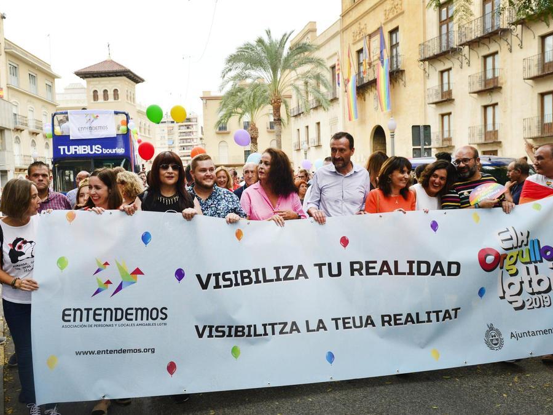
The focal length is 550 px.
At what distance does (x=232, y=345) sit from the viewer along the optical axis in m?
4.03

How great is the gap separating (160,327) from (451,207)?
9.24 ft

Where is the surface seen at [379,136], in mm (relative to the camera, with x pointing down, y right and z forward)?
(-4591, 6677, 36133)

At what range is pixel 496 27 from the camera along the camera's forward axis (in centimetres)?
2431

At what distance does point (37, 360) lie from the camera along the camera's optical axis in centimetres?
373

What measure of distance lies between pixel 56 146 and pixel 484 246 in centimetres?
1423

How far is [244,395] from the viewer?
420 cm

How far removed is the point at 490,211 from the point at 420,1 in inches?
1089

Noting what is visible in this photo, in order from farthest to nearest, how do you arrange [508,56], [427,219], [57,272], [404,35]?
[404,35] → [508,56] → [427,219] → [57,272]

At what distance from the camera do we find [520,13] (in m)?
9.90

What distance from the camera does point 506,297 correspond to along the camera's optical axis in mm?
4572

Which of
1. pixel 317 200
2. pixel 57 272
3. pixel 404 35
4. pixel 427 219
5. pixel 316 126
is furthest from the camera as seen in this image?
pixel 316 126

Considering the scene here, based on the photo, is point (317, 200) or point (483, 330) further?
point (317, 200)

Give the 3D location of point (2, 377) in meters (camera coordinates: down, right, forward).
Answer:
(1.50, -2.41, 4.83)

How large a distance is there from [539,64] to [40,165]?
2163 cm

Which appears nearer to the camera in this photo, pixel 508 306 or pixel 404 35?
pixel 508 306

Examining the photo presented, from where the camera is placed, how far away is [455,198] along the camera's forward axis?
5102 millimetres

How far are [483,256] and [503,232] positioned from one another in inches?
11.5

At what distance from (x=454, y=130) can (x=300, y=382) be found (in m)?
25.7

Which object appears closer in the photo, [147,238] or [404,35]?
[147,238]

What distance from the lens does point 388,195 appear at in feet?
16.5

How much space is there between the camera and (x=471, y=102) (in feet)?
87.1

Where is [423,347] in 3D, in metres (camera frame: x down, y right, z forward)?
(1.09, 1.15, 4.37)
